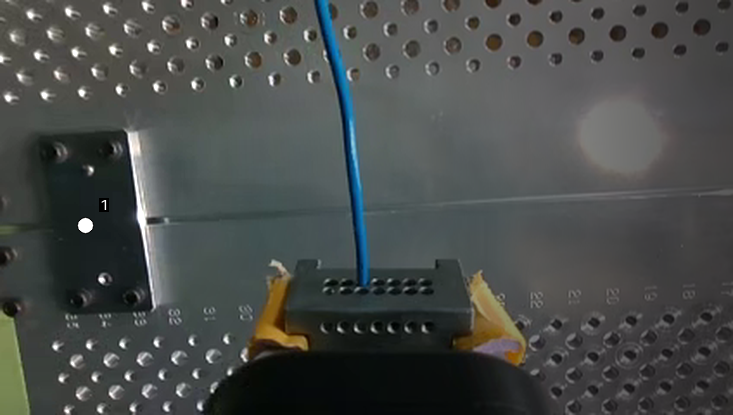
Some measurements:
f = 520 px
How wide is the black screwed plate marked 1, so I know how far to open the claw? Something like 5.2cm.
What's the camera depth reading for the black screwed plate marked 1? 28.2cm, roughly.
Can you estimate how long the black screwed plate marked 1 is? Around 9.6cm, longest side.
